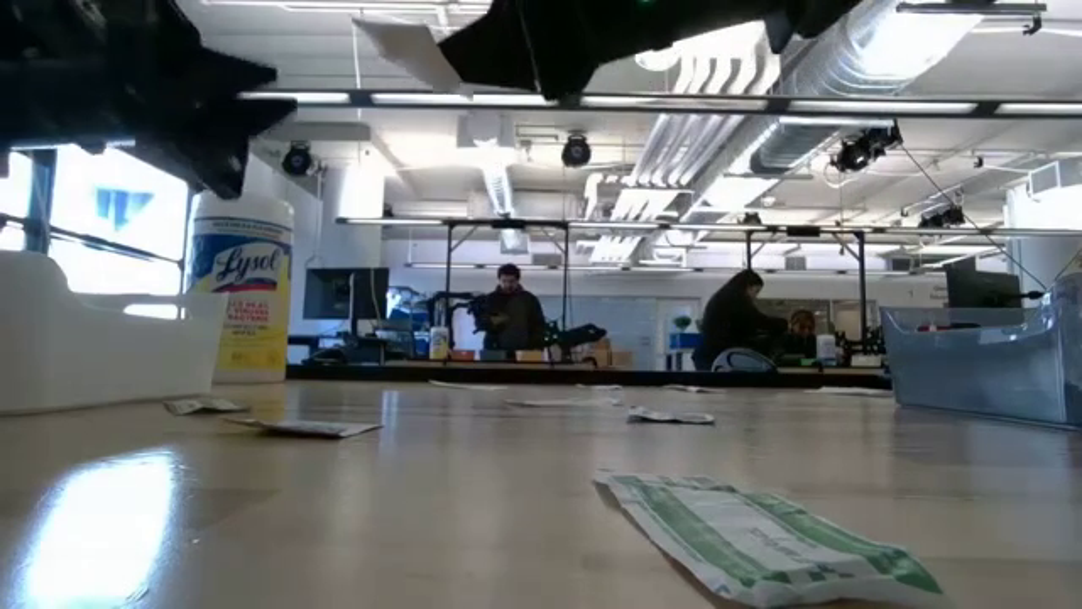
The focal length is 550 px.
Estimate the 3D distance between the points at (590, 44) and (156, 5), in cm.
32.5
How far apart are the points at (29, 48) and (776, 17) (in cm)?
47.6
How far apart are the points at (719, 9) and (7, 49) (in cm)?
46.1
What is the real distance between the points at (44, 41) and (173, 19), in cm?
12.3
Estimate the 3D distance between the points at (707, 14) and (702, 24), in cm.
0.7
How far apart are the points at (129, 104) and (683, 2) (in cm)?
35.0
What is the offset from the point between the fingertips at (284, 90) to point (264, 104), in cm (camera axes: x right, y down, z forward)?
-2.1, 0.4, 1.5
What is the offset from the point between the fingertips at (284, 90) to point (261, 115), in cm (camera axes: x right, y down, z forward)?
-2.1, 1.3, 1.1
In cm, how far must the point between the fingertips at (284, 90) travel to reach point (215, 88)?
4.1
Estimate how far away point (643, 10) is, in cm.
28.9
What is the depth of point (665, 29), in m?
0.296
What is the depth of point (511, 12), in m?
0.283
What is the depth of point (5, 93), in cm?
34.1
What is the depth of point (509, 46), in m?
0.310
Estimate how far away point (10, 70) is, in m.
0.341
